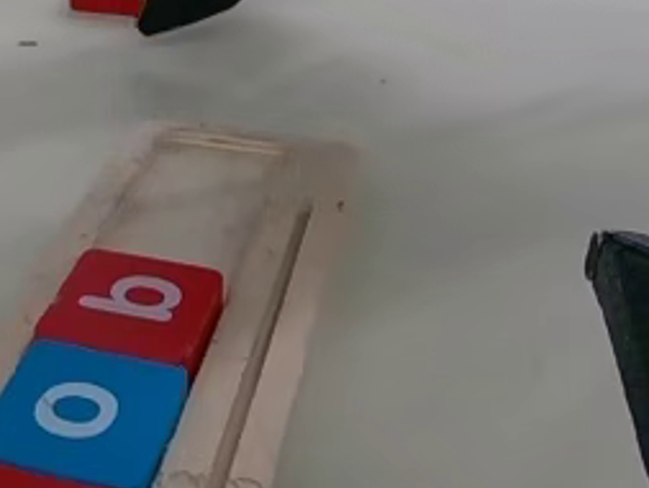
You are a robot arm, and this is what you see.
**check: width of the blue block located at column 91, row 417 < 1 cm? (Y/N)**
N

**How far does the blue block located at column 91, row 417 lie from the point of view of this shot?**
0.188 m

